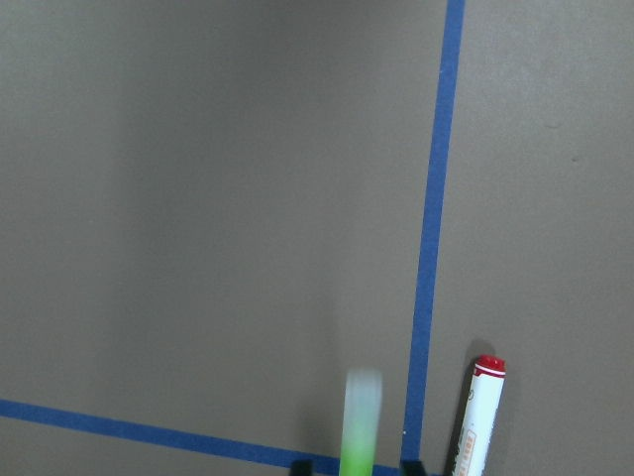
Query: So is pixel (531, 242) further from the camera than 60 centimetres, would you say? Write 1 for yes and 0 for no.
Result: 0
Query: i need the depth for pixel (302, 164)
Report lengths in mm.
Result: Maybe 267 millimetres.
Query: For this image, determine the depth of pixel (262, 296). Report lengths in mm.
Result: 264 millimetres from the camera.
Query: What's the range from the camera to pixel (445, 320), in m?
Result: 0.255 metres, roughly.
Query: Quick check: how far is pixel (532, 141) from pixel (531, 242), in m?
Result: Around 0.057 metres.
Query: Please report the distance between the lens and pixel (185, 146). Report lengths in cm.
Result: Roughly 27.3 centimetres.
